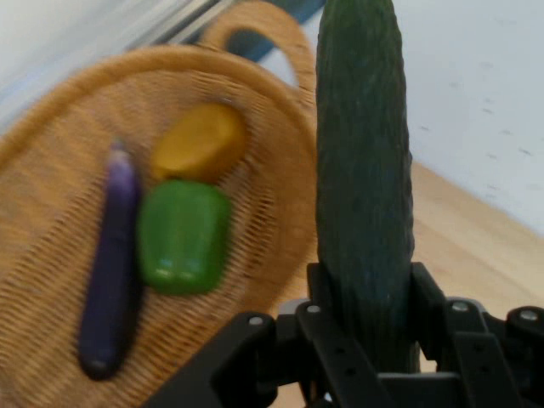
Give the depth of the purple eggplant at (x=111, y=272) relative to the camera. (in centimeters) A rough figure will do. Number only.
38

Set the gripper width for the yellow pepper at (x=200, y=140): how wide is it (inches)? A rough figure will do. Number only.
3

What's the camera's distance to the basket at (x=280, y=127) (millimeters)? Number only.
412

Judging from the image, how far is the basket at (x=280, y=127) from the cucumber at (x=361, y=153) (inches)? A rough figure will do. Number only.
10

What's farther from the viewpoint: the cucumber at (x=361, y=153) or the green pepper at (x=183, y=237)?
green pepper

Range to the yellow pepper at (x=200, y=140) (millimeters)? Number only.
402

